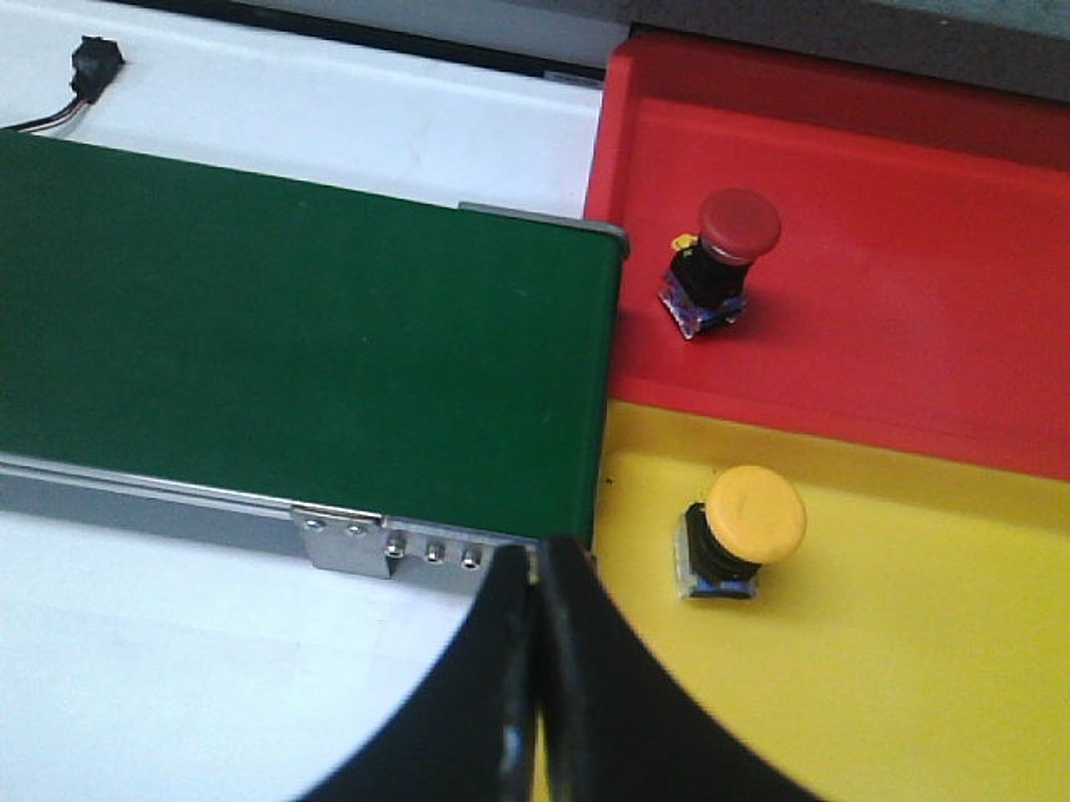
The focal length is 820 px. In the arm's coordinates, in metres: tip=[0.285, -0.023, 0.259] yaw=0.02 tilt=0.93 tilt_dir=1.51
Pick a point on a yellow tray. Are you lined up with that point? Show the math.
Yellow tray: pixel (937, 669)
Spot straight below the gripper: below the image
Offset right in the image ≈ 0.193 m
Offset up in the image ≈ 0.050 m
Image right, in the arm's axes = (cos(yaw), sin(yaw)) = (cos(0.02), sin(0.02)) = (1.000, 0.020)
Image up, in the arm's axes = (-sin(yaw), cos(yaw)) = (-0.020, 1.000)
Move = offset right × image right + offset up × image up = 0.193 × (1.000, 0.020) + 0.050 × (-0.020, 1.000) = (0.192, 0.054) m
Target = tip + move = (0.285, -0.023) + (0.192, 0.054) = (0.477, 0.031) m
Length of the move = √(0.192² + 0.054²) = 0.199 m
Lined up (within 0.02 m)? 0.199 ≥ 0.02, so no
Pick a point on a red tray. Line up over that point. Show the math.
Red tray: pixel (937, 335)
Spot straight below the gripper: below the image
Offset right in the image ≈ 0.237 m
Offset up in the image ≈ 0.222 m
Image right, in the arm's axes = (cos(yaw), sin(yaw)) = (cos(0.02), sin(0.02)) = (1.000, 0.020)
Image up, in the arm's axes = (-sin(yaw), cos(yaw)) = (-0.020, 1.000)
Move = offset right × image right + offset up × image up = 0.237 × (1.000, 0.020) + 0.222 × (-0.020, 1.000) = (0.233, 0.227) m
Target = tip + move = (0.285, -0.023) + (0.233, 0.227) = (0.518, 0.204) m
Length of the move = √(0.233² + 0.227²) = 0.325 m
Already lined up (within 0.02 m)? 0.325 ≥ 0.02, so no
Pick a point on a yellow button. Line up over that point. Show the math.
Yellow button: pixel (751, 513)
Spot straight below the gripper: below the image
Offset right in the image ≈ 0.096 m
Offset up in the image ≈ 0.088 m
Image right, in the arm's axes = (cos(yaw), sin(yaw)) = (cos(0.02), sin(0.02)) = (1.000, 0.020)
Image up, in the arm's axes = (-sin(yaw), cos(yaw)) = (-0.020, 1.000)
Move = offset right × image right + offset up × image up = 0.096 × (1.000, 0.020) + 0.088 × (-0.020, 1.000) = (0.094, 0.090) m
Target = tip + move = (0.285, -0.023) + (0.094, 0.090) = (0.379, 0.067) m
Length of the move = √(0.094² + 0.090²) = 0.130 m
Already lined up (within 0.02 m)? 0.130 ≥ 0.02, so no
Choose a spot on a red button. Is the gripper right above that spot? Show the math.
Red button: pixel (734, 228)
Spot straight below the gripper: below the image
Offset right in the image ≈ 0.104 m
Offset up in the image ≈ 0.220 m
Image right, in the arm's axes = (cos(yaw), sin(yaw)) = (cos(0.02), sin(0.02)) = (1.000, 0.020)
Image up, in the arm's axes = (-sin(yaw), cos(yaw)) = (-0.020, 1.000)
Move = offset right × image right + offset up × image up = 0.104 × (1.000, 0.020) + 0.220 × (-0.020, 1.000) = (0.100, 0.222) m
Target = tip + move = (0.285, -0.023) + (0.100, 0.222) = (0.385, 0.199) m
Length of the move = √(0.100² + 0.222²) = 0.243 m
Lined up (within 0.02 m)? 0.243 ≥ 0.02, so no
